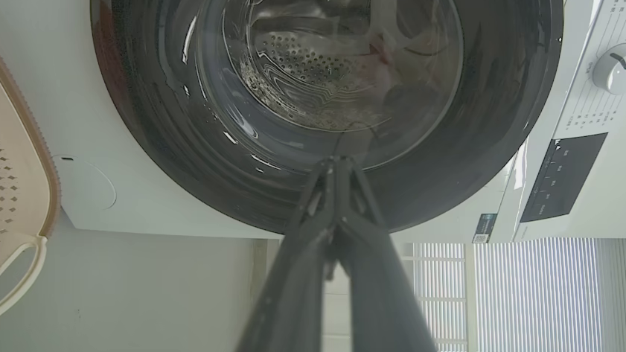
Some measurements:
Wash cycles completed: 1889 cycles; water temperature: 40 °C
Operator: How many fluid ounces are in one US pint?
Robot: 16 fluid ounces
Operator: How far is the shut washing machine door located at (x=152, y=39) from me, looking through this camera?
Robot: 40 cm
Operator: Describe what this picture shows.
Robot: A dark gripper is in front of a white front-loading washing machine with its door shut, with part of a basket at one side and a striped, bright area in the background.
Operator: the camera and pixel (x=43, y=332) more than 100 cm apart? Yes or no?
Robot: no
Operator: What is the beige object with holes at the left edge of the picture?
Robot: A plastic basket
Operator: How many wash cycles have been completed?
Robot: 1889 wash cycles have been completed.
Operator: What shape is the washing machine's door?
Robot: The washing machine's door is round.
